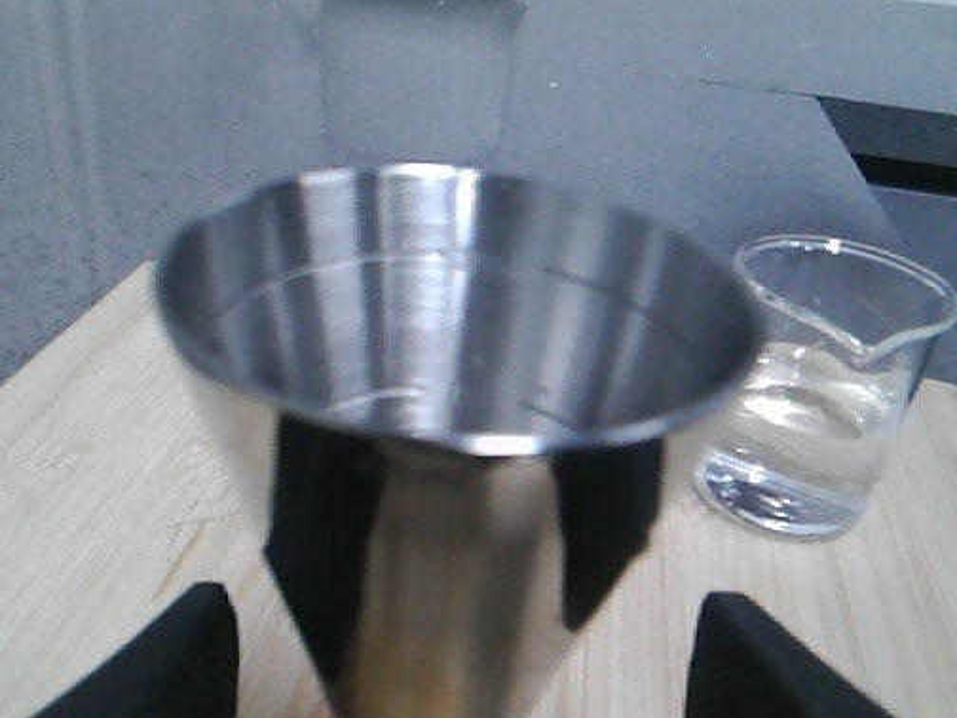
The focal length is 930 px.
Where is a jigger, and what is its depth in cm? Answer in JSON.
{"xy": [464, 371], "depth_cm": 9.6}
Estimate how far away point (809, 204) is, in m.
0.50
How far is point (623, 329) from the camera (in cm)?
8.8
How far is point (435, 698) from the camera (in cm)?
7.8
